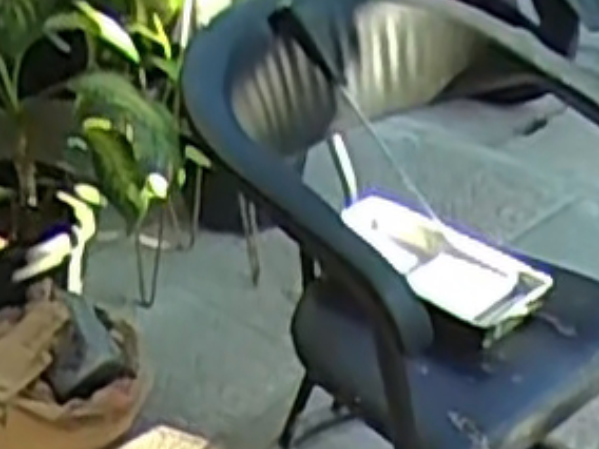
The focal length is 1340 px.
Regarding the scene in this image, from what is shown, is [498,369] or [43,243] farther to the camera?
[43,243]

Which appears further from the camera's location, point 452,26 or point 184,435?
point 184,435

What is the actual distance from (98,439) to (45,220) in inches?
17.08

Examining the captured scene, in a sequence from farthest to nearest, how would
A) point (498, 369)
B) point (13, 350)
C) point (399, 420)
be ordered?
point (13, 350) > point (498, 369) > point (399, 420)

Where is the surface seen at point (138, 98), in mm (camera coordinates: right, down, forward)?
(-258, -201, 2169)

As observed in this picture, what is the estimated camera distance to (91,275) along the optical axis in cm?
254.1

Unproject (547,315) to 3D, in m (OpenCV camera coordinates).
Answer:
(0.349, 0.128, 1.877)

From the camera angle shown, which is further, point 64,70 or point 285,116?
point 64,70

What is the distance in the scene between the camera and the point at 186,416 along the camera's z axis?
2336mm

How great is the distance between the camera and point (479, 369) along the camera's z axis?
1768mm

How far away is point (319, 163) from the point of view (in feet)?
6.573

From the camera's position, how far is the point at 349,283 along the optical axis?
159.8 centimetres

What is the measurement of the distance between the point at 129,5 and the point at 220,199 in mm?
579

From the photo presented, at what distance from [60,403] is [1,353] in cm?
12.3

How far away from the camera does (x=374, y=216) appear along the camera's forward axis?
2018 mm

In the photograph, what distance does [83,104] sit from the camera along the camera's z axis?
2.208 m

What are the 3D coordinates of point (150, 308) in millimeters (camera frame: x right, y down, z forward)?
(-283, 161, 2561)

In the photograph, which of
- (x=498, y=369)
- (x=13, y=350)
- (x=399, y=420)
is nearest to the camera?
(x=399, y=420)

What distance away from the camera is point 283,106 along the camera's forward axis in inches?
72.26

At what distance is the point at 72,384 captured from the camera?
2174 millimetres

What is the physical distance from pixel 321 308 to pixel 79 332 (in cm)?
52.2

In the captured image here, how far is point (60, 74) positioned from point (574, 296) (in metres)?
0.910

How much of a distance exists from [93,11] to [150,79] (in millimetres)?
137
